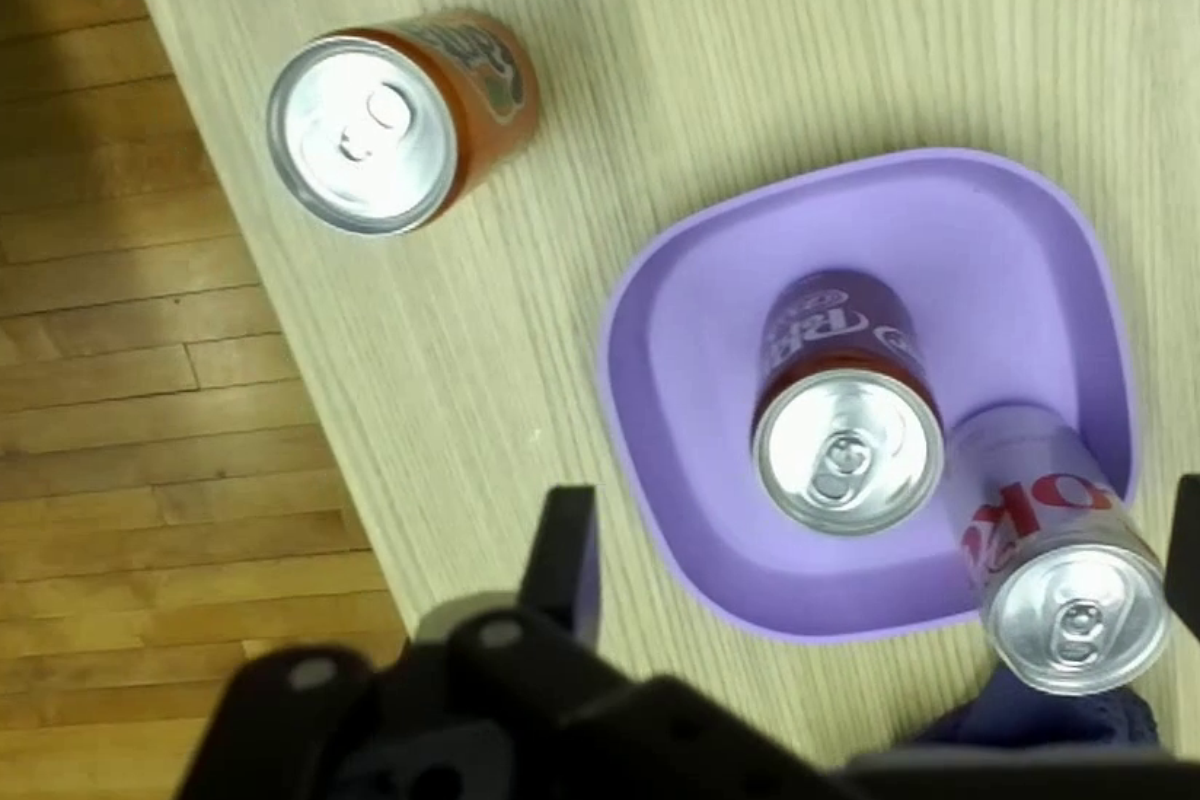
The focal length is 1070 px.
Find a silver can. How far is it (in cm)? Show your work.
Pixel: (1060, 558)
Endpoints: (970, 574), (1131, 523)
Apparent span = sqrt((1131 - 970)^2 + (574 - 523)^2) = 169 px
Physical span: about 5.0 cm
Distance = focal length * physical span / apparent span = 1070 * 5.0 / 169 = 31.7 cm
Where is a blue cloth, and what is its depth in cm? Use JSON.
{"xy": [1015, 719], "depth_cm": 44.2}
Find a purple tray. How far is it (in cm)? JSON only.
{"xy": [944, 220], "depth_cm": 38.2}
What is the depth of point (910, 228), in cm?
38.4
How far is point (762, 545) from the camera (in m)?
0.441
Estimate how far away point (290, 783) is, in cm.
9.3
